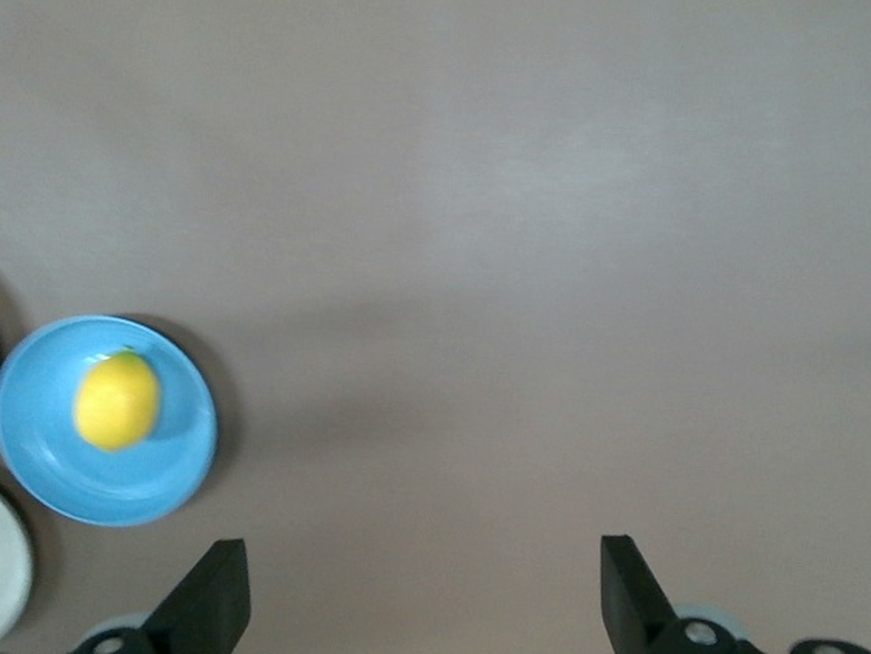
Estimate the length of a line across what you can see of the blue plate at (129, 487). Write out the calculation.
Physical span ≈ 19.9 cm
Edge pixels: (104, 316), (104, 524)
Span in pixels = 524 - 316 = 208 px
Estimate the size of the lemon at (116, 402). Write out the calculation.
Physical span ≈ 7.5 cm
Edge pixels: (97, 364), (136, 442)
Span in pixels = √((136 - 97)² + (442 - 364)²) = 87 px
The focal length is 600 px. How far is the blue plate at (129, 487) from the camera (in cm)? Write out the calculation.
Distance = focal length · physical span / span in pixels = 600 · 19.9 / 208 = 57.4 cm
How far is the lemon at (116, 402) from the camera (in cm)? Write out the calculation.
Distance = focal length · physical span / span in pixels = 600 · 7.5 / 87 = 51.7 cm
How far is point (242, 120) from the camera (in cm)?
52.8
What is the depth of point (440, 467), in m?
0.58
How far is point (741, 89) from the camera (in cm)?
52.6
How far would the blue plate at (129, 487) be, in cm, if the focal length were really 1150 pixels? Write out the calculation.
Distance = focal length · physical span / span in pixels = 1150 · 19.9 / 208 = 110.0 cm
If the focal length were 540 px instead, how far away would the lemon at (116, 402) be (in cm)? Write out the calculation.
Distance = focal length · physical span / span in pixels = 540 · 7.5 / 87 = 46.6 cm
